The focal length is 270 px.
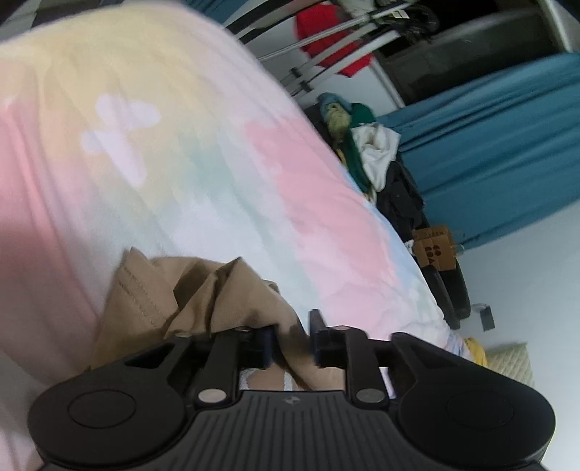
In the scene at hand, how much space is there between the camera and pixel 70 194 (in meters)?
0.10

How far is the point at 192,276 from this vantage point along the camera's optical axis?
14.7cm

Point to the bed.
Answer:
(174, 152)

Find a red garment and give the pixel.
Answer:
(326,39)

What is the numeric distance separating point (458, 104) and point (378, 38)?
31.81 inches

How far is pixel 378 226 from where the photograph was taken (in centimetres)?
51.5

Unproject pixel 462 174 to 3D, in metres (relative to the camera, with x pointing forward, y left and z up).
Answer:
(1.565, -1.172, 0.526)

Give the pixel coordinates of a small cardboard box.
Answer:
[435, 249]

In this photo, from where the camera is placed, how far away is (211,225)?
0.608 feet

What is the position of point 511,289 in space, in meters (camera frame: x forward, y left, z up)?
(1.510, -1.624, -0.293)

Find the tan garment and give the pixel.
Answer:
[189, 300]

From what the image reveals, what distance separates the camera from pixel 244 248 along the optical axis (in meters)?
0.21

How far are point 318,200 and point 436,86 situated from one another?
1.66 meters

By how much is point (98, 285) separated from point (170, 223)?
62mm

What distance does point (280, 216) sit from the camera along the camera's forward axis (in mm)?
269

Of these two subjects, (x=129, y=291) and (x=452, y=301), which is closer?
(x=129, y=291)

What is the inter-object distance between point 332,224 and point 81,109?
31.7cm

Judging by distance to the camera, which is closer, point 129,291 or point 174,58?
point 129,291

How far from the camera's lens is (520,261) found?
5.116ft

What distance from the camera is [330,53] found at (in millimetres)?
897

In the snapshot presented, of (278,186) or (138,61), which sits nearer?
(138,61)
